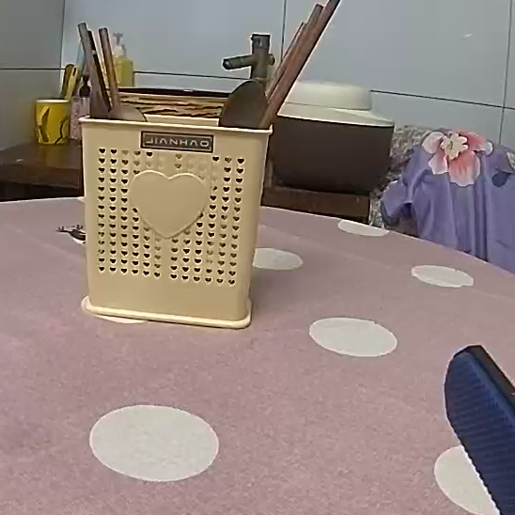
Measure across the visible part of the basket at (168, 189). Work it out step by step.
True size: about 12.9 cm
Opposite edges: (85, 210), (256, 228)
Size in pixels = sqrt((256 - 85)^2 + (228 - 210)^2) = 172 px
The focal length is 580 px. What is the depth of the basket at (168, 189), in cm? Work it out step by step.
Distance = focal length * true size / size in pixels = 580 * 12.9 / 172 = 43.5 cm
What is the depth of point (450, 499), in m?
0.240
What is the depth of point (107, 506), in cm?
23.3
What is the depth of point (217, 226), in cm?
42.2
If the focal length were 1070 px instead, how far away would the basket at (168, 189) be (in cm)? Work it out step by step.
Distance = focal length * true size / size in pixels = 1070 * 12.9 / 172 = 80.2 cm
